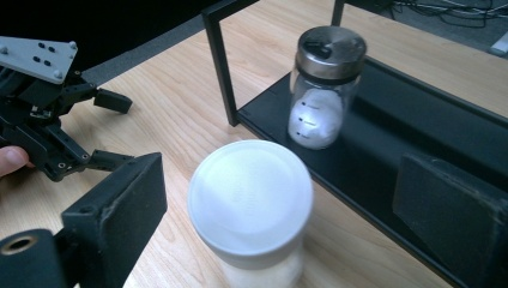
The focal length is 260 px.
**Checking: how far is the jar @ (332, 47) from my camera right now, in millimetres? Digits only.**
198

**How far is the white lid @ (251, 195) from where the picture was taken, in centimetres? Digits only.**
11.1

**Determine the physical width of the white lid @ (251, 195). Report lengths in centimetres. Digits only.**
5.2

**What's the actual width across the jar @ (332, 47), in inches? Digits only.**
2.1

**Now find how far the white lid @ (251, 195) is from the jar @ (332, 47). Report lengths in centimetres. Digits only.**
14.3

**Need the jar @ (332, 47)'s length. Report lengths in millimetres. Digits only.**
114

